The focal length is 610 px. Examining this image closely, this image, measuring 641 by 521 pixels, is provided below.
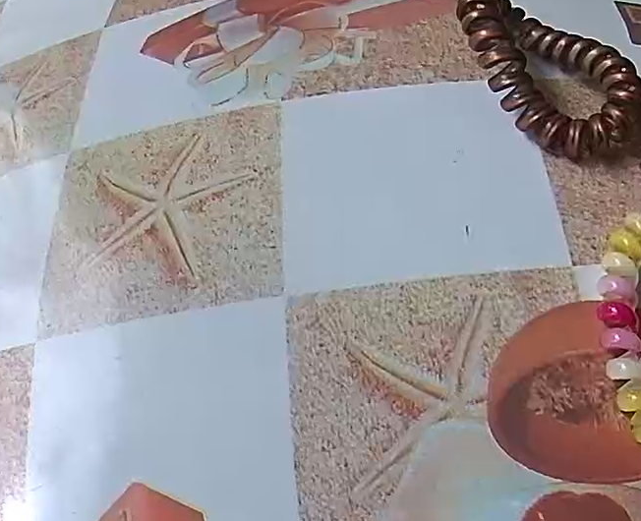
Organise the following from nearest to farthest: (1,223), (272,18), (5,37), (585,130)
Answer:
(585,130), (1,223), (272,18), (5,37)

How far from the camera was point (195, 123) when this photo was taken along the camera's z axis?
0.17 meters

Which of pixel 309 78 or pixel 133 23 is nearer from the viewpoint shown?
pixel 309 78

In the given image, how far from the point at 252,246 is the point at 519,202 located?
0.07m

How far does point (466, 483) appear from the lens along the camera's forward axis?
11.2 cm

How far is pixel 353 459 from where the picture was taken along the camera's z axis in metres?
0.12

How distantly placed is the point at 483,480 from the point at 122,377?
0.278ft

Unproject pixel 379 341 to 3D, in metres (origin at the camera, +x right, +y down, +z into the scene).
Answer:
(0.013, 0.018, 0.130)

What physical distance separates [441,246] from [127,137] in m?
0.10

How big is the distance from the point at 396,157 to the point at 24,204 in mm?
110

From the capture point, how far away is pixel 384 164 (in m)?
0.15

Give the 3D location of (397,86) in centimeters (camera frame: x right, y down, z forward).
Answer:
(2.0, -5.1, 17.0)

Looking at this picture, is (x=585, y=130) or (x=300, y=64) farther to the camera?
(x=300, y=64)

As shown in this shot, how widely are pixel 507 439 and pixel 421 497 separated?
2.2 cm

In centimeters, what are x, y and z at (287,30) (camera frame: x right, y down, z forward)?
(-1.2, -7.6, 19.0)

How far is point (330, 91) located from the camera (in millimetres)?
172

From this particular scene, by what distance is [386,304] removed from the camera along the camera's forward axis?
134 mm

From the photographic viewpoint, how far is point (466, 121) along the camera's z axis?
16.0cm

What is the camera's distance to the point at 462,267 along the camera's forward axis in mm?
136

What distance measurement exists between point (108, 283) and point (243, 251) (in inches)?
1.42

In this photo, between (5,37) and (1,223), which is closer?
(1,223)

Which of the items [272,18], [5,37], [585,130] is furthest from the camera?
[5,37]

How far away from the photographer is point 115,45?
20.4cm
